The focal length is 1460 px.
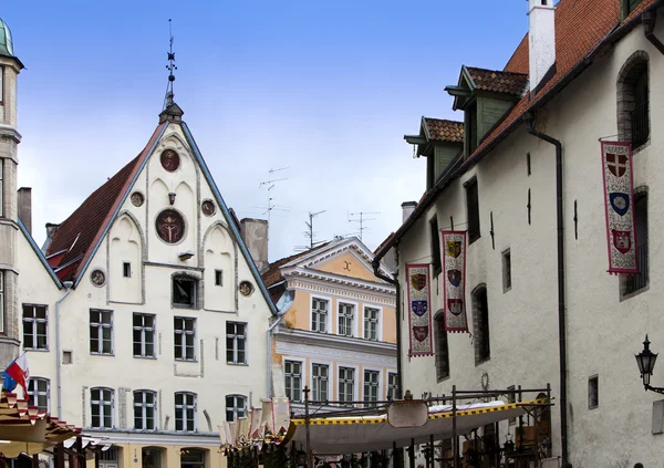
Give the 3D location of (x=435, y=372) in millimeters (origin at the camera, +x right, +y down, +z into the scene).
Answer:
(2412, 3224, 34125)

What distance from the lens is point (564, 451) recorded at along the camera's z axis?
82.3ft

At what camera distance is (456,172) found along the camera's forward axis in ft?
101

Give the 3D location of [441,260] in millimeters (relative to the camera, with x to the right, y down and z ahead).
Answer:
(2508, 611, 33688)

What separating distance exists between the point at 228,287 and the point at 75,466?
1983 centimetres

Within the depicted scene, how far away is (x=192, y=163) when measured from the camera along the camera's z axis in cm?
4669

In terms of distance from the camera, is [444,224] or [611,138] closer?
[611,138]

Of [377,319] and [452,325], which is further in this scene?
[377,319]

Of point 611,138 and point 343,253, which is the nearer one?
point 611,138

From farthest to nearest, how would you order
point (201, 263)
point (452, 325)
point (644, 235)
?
point (201, 263) > point (452, 325) > point (644, 235)

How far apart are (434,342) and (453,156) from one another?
4.49m

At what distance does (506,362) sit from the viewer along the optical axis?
2852cm

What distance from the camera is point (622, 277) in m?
23.0

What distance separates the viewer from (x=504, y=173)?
28.9m

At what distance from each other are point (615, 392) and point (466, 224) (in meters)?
8.83

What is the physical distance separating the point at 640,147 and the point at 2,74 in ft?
78.3

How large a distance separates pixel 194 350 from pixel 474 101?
1760 centimetres

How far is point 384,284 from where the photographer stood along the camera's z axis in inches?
1989

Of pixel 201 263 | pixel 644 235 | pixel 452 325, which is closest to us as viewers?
pixel 644 235

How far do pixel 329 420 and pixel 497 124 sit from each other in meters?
9.13

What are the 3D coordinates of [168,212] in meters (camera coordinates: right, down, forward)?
(-5.15, -0.66, 46.22)

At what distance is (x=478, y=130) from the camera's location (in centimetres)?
3130

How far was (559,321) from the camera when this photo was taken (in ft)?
83.8
